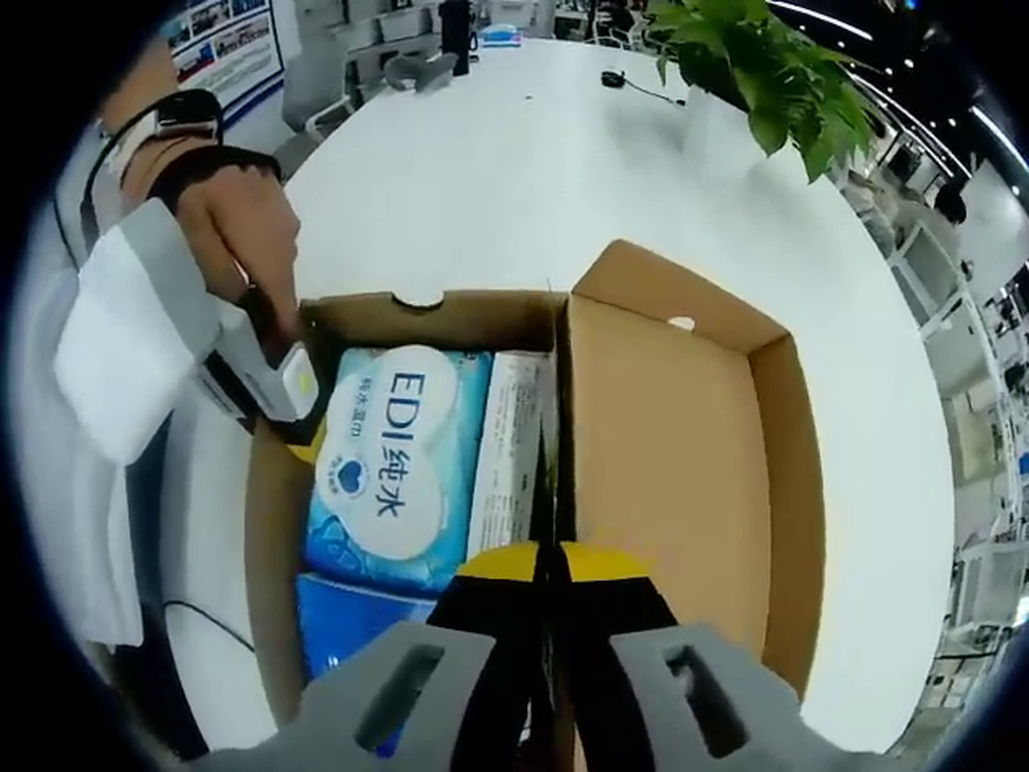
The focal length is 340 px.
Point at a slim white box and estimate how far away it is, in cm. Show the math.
Location: (508, 449)
Edge pixels: (479, 453), (536, 460)
Size in the image = √((536 − 479)² + (460 − 453)²) = 57 px
Physical size ≈ 2.7 cm
Depth = focal length × physical size / size in the image = 340 × 2.7 / 57 = 16.1 cm
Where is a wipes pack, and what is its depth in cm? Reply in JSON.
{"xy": [394, 467], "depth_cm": 15.0}
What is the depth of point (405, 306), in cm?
16.3
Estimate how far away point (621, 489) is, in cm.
13.4
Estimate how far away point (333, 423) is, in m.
0.16
